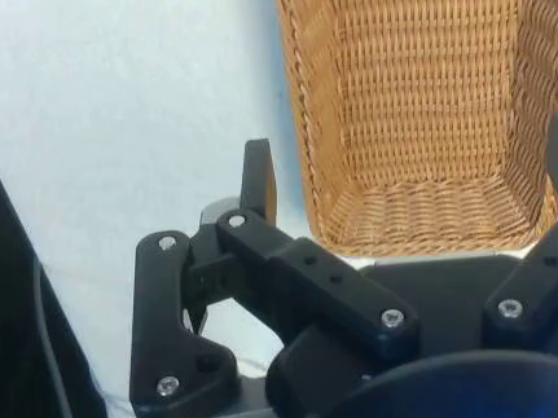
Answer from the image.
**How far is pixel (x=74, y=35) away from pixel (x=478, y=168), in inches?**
About 13.3 inches.

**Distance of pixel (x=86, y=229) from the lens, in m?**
The camera is 0.750 metres from pixel (x=86, y=229).

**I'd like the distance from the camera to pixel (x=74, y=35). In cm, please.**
Pixel (x=74, y=35) sits about 60.5 centimetres away.

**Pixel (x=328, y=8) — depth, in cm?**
Pixel (x=328, y=8) sits about 55.8 centimetres away.

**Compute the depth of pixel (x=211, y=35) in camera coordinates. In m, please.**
0.598 metres from the camera.

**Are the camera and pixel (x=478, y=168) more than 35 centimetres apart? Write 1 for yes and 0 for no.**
1

